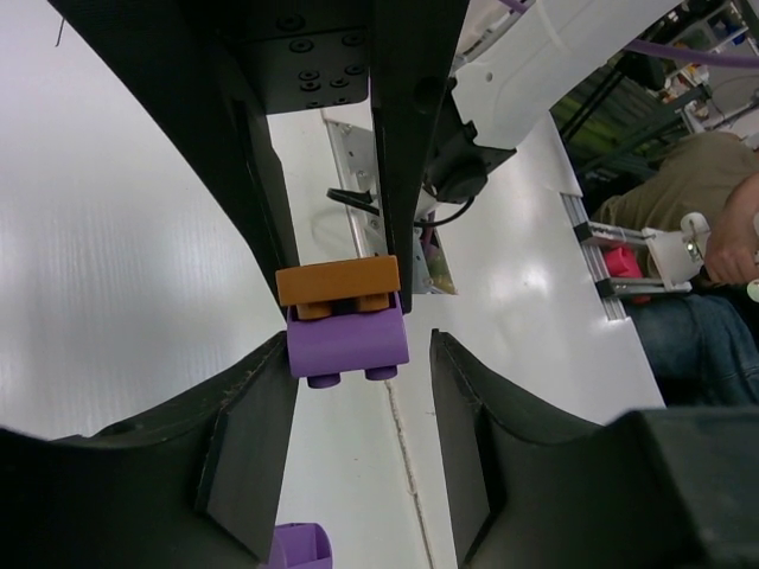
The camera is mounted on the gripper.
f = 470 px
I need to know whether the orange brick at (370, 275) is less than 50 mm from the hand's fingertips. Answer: Yes.
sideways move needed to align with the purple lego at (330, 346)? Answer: Left 8 mm.
